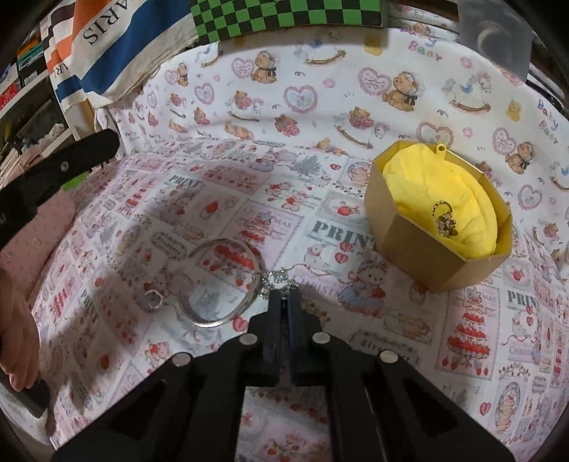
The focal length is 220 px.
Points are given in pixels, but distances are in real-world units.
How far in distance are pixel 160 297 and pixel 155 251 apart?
4.5 centimetres

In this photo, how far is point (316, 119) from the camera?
194 millimetres

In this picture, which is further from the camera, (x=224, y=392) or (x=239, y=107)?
(x=239, y=107)

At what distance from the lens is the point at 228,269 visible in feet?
0.483

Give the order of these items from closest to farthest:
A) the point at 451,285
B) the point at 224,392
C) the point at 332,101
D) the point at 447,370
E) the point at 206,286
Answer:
the point at 224,392
the point at 447,370
the point at 451,285
the point at 206,286
the point at 332,101

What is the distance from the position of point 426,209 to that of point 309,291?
9.7 centimetres

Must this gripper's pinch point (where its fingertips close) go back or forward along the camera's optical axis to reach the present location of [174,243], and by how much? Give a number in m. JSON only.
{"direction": "forward", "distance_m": 0.035}

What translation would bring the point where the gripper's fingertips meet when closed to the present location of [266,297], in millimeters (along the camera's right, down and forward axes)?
(-11, -1, 2)

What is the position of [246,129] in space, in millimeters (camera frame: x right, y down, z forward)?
(-46, -140, 248)

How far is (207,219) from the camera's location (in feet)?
0.577

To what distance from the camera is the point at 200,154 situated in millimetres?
255

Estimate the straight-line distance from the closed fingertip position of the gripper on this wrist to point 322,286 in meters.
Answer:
0.025

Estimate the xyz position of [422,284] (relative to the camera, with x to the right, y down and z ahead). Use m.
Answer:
(0.092, 0.029, 0.120)

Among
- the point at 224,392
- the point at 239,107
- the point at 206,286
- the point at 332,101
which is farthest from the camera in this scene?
the point at 239,107

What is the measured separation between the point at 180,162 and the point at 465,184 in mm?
315

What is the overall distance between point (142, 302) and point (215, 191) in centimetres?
11.9

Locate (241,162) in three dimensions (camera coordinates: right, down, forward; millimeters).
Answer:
(-45, -84, 222)

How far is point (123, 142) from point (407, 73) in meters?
0.589

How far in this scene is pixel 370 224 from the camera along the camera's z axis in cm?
15.2

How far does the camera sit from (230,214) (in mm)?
176

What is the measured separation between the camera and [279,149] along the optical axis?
23.0 centimetres

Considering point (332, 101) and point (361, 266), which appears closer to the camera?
point (361, 266)

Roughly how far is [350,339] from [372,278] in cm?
4.2

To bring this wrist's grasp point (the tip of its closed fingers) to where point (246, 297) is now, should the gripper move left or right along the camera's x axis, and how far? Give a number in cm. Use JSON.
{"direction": "left", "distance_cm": 2.4}

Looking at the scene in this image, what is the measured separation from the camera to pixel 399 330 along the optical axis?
0.345ft

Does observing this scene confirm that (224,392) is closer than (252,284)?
Yes

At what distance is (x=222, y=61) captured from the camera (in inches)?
6.80
